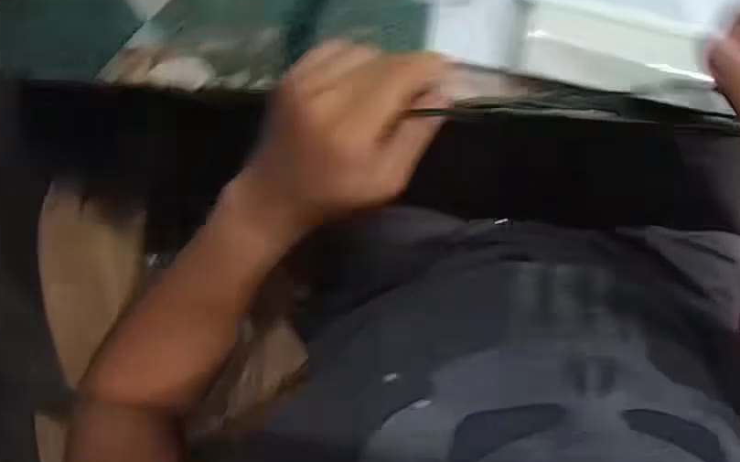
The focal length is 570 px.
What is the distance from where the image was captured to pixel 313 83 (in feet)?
0.995

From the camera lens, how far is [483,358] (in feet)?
1.055

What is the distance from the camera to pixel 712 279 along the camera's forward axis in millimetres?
444

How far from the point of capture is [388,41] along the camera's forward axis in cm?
34.6

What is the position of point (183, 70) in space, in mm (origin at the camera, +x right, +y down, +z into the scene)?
(-143, -113, 395)

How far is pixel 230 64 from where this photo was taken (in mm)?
383

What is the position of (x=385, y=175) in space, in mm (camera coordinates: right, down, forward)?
(9, -32, 323)

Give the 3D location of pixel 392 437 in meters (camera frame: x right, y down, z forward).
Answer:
(0.008, 0.102, 0.266)

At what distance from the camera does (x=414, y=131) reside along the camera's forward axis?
12.58 inches

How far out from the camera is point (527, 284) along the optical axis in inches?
15.21

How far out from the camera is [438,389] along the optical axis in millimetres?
298

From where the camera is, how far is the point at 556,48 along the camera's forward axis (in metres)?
0.301
